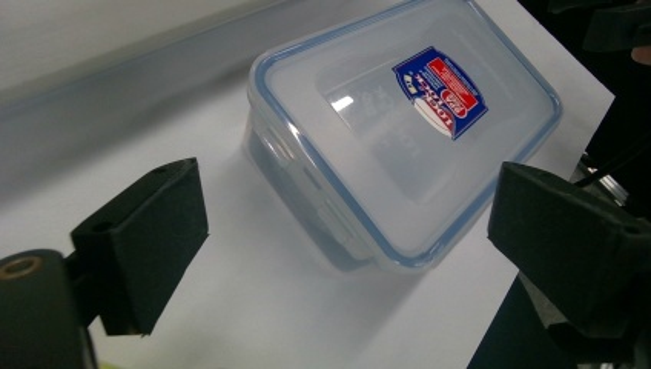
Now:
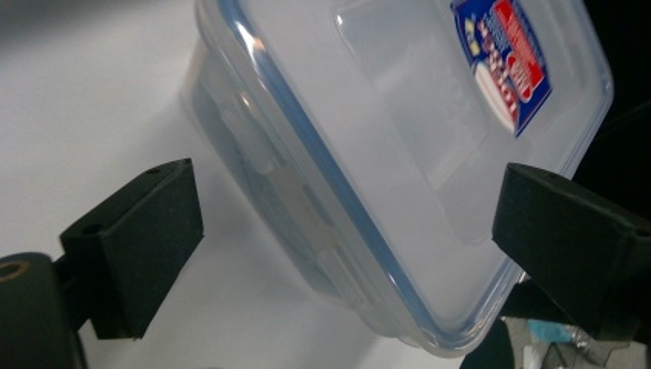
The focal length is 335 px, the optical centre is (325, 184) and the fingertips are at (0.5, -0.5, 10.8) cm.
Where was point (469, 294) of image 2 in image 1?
[424, 236]
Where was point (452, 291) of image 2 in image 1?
[409, 233]
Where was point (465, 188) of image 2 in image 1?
[413, 171]
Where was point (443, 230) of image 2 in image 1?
[398, 195]
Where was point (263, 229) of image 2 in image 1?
[297, 228]
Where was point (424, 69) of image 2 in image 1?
[375, 105]
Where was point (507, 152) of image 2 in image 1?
[448, 149]
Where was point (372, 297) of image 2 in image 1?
[351, 233]
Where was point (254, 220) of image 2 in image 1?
[291, 220]
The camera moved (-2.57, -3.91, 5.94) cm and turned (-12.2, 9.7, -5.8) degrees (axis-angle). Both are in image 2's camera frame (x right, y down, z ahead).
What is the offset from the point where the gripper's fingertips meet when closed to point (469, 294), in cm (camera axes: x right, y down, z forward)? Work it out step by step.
In image 1: (424, 236)
Lens distortion: small
Without the rotation = (424, 236) rotated by (12.2, -9.7, 5.8) degrees = (362, 170)
Parallax in y = 170 - 294 = -124 px
Pixels from centre = 170 - 184 = -14 px
Depth = (focal length * move down - pixels from centre * move ahead) / parallax = (335 * (-3.91) - (-14) * 5.94) / (-124) = (-1309.85 - (-83.16)) / (-124) = -1226.69 / (-124) = 9.9 cm
Right of the camera = (x - centre x) * depth / focal length = (469 - 325) * 9.9 / 335 = 4.3 cm
Down from the camera = (y - centre y) * depth / focal length = (294 - 184) * 9.9 / 335 = 3.3 cm
Offset = (right, down, depth) - fingertips = (4.3, 3.3, 9.9) - (0.5, -0.5, 10.8) = (3.8, 3.8, -0.9) cm
Between the fingers? no
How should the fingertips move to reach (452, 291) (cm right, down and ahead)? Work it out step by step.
In image 1: (409, 233)
Lens distortion: small
Without the rotation = (409, 233) rotated by (12.2, -9.7, 5.8) degrees = (348, 166)
Parallax in y = 166 - 291 = -125 px
Pixels from centre = 166 - 184 = -18 px
Depth = (focal length * move down - pixels from centre * move ahead) / parallax = (335 * (-3.91) - (-18) * 5.94) / (-125) = (-1309.85 - (-106.92)) / (-125) = -1202.93 / (-125) = 9.6 cm
Right of the camera = (x - centre x) * depth / focal length = (452 - 325) * 9.6 / 335 = 3.6 cm
Down from the camera = (y - centre y) * depth / focal length = (291 - 184) * 9.6 / 335 = 3.1 cm
Offset = (right, down, depth) - fingertips = (3.6, 3.1, 9.6) - (0.5, -0.5, 10.8) = (3.1, 3.6, -1.2) cm
Between the fingers? no
